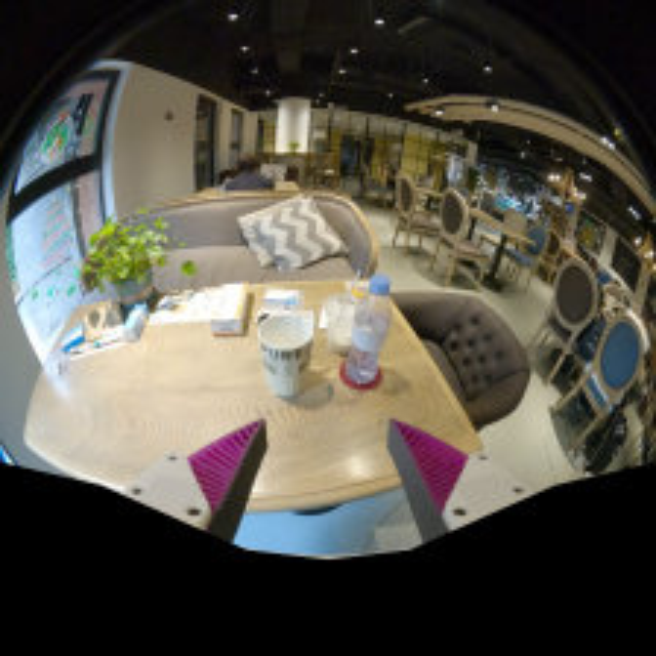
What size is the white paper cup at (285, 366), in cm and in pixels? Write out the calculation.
Physical size ≈ 14.6 cm
Opposite edges: (285, 314), (285, 396)
Size in pixels = 396 - 314 = 82 px
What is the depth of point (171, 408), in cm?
39.7
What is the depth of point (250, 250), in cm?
143.3
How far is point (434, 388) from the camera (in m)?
0.500
